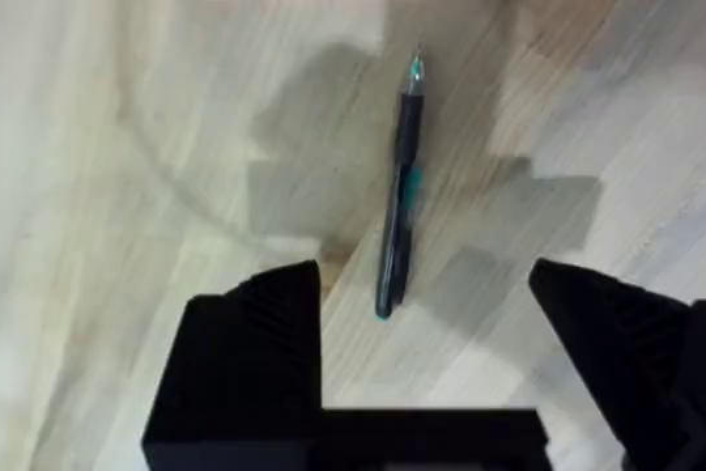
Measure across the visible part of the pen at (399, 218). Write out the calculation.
Real size: about 14.4 cm
Endpoints: (388, 315), (420, 51)
Size in the image = sqrt((420 - 388)^2 + (315 - 51)^2) = 266 px
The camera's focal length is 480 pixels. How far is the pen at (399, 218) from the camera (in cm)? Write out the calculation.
Distance from the camera = focal length * real size / size in the image = 480 * 14.4 / 266 = 26.0 cm
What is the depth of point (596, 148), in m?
0.240
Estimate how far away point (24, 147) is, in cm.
26.4
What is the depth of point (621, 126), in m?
0.234
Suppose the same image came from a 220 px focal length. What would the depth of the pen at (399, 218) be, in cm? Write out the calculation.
Distance from the camera = focal length * real size / size in the image = 220 * 14.4 / 266 = 11.9 cm
